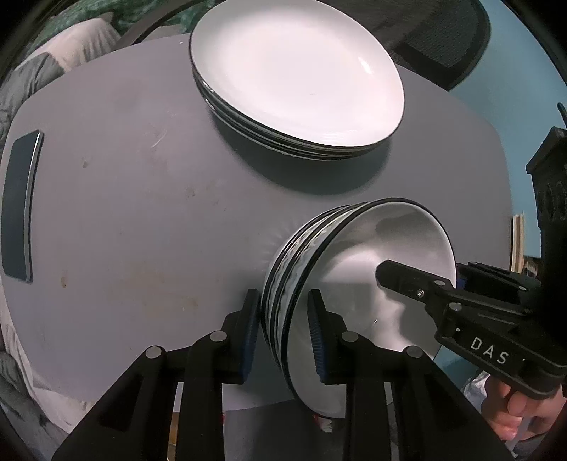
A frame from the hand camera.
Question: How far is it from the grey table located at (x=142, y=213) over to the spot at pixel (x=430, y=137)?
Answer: The segment joining the grey table located at (x=142, y=213) and the spot at pixel (x=430, y=137) has a length of 29.9 cm.

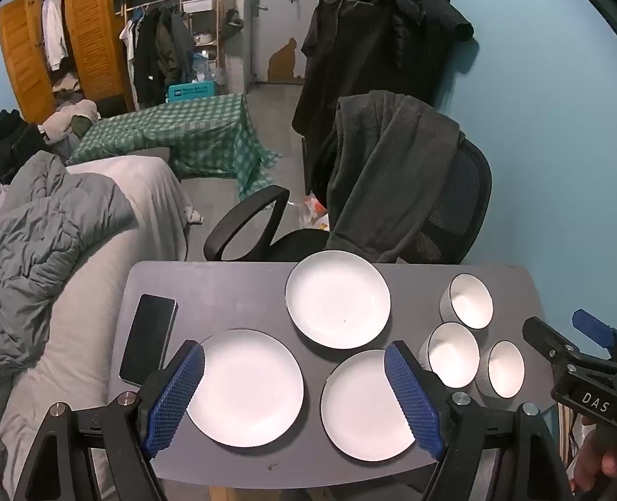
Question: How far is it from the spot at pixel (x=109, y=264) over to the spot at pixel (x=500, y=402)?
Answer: The segment joining the spot at pixel (x=109, y=264) and the spot at pixel (x=500, y=402) has a length of 105.2 cm.

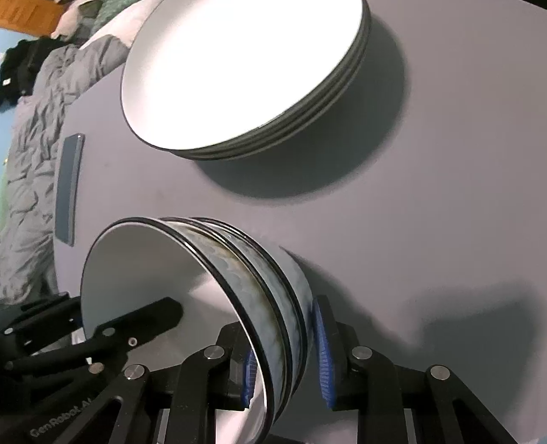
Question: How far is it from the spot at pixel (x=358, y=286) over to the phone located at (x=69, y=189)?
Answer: The segment joining the spot at pixel (x=358, y=286) and the phone located at (x=69, y=189) has a length of 36.7 cm.

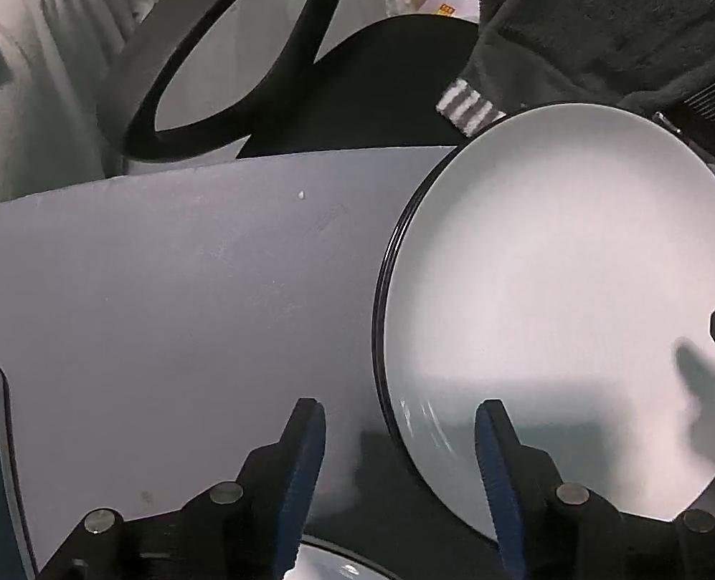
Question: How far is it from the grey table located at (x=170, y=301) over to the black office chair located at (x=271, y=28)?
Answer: The segment joining the grey table located at (x=170, y=301) and the black office chair located at (x=271, y=28) has a length of 92.6 cm.

